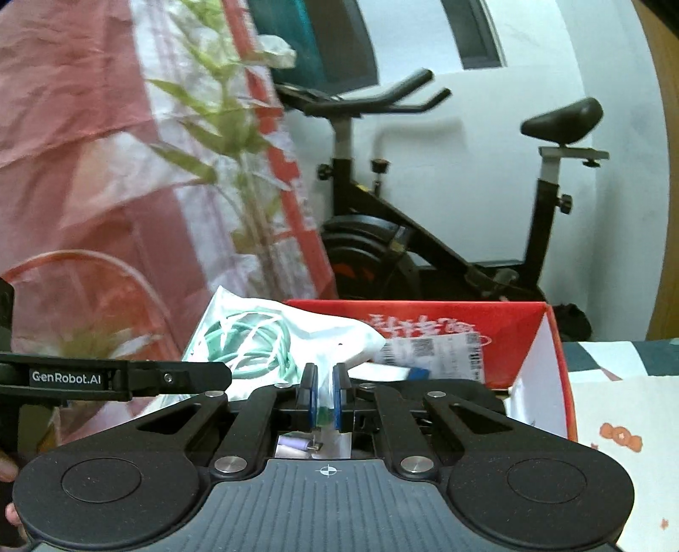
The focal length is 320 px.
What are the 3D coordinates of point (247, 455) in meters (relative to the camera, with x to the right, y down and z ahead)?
(-0.018, 0.036, 0.064)

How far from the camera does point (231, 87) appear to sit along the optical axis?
0.560 metres

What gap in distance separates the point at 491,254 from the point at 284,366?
103.3 centimetres

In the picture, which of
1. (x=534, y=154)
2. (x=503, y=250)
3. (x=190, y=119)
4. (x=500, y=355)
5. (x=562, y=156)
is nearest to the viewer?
(x=500, y=355)

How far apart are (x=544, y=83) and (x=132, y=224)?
115.1 cm

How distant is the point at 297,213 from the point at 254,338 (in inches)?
24.64

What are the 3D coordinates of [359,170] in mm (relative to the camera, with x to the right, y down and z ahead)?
(112, -420, 996)

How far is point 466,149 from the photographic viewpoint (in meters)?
0.884

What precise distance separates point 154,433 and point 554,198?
0.858 meters

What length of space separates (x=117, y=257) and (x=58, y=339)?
15.5 cm

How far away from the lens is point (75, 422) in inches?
12.97

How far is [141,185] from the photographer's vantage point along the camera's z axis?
0.427 meters

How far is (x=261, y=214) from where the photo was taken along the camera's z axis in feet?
2.215

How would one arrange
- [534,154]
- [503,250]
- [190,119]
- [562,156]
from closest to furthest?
[190,119] < [562,156] < [534,154] < [503,250]

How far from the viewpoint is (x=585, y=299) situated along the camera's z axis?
89.8 centimetres

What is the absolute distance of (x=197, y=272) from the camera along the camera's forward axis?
0.543 m

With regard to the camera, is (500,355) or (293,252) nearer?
(500,355)

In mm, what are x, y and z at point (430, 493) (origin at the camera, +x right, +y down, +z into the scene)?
(21, 39, 51)

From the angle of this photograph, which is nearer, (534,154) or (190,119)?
(190,119)

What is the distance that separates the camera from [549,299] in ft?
3.230

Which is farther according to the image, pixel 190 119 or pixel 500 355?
pixel 190 119

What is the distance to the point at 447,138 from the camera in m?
0.895

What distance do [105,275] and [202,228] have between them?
21.0 centimetres
